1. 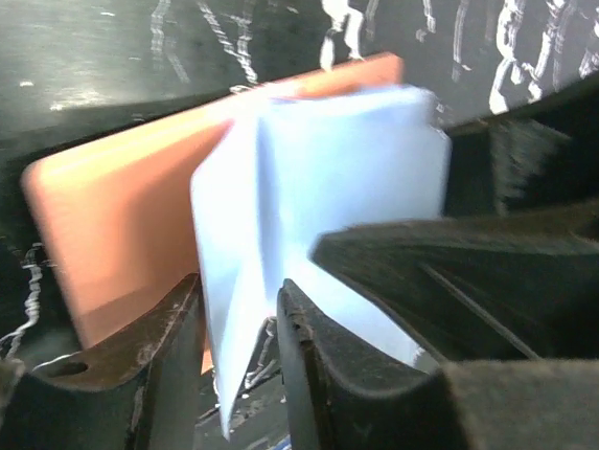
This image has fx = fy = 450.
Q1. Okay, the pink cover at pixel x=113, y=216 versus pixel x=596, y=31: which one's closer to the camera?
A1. The pink cover at pixel x=113, y=216.

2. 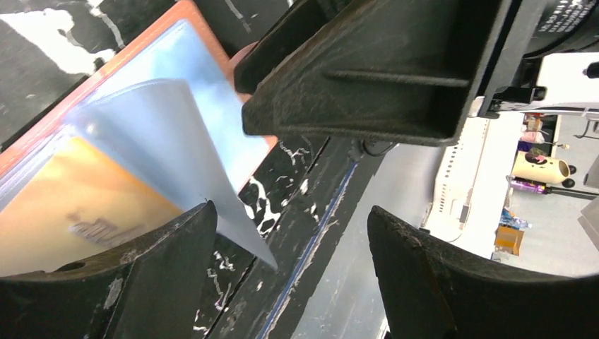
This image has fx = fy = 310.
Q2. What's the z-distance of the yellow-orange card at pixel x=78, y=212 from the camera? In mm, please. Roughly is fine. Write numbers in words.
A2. One hundred twenty-four millimetres.

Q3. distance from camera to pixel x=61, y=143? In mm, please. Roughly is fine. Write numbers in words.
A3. One hundred sixteen millimetres.

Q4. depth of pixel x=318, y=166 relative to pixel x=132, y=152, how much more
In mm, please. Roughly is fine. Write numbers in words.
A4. One hundred fifty-six millimetres.

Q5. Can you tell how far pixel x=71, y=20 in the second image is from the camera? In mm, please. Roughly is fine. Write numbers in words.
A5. One hundred seventeen millimetres.

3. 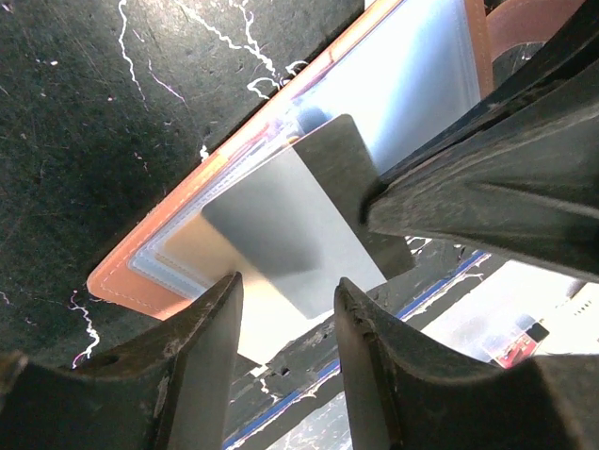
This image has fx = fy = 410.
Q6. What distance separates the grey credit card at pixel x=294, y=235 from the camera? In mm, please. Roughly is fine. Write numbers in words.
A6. One hundred forty-six millimetres.

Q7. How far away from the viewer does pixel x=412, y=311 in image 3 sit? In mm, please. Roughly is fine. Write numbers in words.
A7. Three hundred two millimetres.

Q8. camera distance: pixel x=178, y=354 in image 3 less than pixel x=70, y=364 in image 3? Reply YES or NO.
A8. YES.

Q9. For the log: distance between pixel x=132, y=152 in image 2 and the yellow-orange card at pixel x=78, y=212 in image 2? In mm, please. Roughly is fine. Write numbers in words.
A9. Thirty-three millimetres.

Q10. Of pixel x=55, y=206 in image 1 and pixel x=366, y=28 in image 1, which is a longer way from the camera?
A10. Pixel x=366, y=28 in image 1.

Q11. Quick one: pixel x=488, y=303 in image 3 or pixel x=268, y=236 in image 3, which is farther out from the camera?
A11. Pixel x=488, y=303 in image 3.

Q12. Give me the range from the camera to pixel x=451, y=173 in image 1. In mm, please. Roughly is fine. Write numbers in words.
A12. One hundred ninety-three millimetres.

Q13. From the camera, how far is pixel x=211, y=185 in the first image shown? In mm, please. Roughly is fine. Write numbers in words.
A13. One hundred thirty-five millimetres.

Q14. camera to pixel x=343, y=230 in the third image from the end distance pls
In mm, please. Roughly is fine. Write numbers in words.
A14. One hundred forty-nine millimetres.

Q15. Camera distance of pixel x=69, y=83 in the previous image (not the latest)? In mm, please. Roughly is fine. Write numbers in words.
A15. One hundred twenty-one millimetres.

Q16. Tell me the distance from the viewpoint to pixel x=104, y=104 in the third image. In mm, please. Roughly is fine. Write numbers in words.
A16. Ninety-five millimetres.

